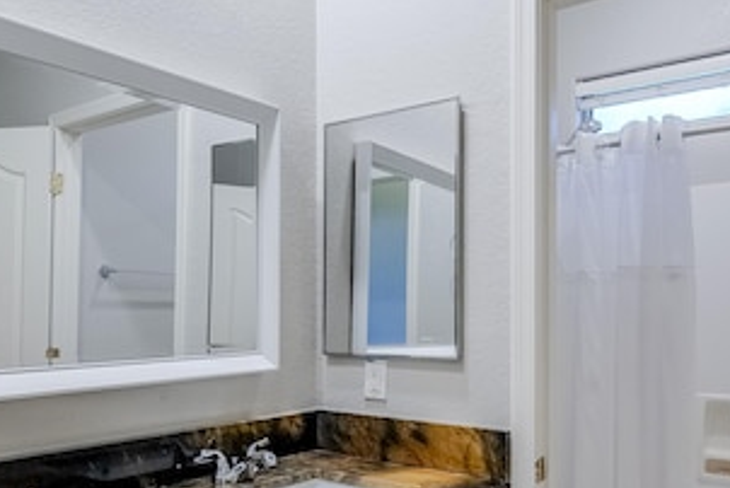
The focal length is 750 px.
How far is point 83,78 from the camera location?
59.9 inches

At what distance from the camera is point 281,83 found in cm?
210

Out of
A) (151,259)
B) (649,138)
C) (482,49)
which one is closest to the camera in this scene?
(151,259)

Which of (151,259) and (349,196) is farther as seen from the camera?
(349,196)

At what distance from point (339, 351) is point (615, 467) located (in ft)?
4.10

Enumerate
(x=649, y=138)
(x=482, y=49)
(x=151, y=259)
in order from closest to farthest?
(x=151, y=259) < (x=482, y=49) < (x=649, y=138)

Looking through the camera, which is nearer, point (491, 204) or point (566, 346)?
point (491, 204)

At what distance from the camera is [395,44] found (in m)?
2.12

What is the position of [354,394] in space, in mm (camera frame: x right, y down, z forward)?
(-38, 431, 2105)

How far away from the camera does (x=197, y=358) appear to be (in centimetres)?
176

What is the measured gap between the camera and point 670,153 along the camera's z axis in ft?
9.31

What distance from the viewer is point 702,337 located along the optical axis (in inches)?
131

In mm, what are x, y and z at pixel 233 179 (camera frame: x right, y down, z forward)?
(-348, -163, 1927)

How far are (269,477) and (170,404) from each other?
0.31 metres

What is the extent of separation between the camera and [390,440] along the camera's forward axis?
6.57ft

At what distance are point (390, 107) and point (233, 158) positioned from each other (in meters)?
0.46

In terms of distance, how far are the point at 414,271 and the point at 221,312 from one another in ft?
1.74

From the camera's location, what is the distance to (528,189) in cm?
187

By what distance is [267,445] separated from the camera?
1.92 m

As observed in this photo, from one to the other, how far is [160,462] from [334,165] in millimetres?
985

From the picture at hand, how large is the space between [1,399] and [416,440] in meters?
1.08

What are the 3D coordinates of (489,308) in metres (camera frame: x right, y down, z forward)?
(0.29, 0.16, 1.91)
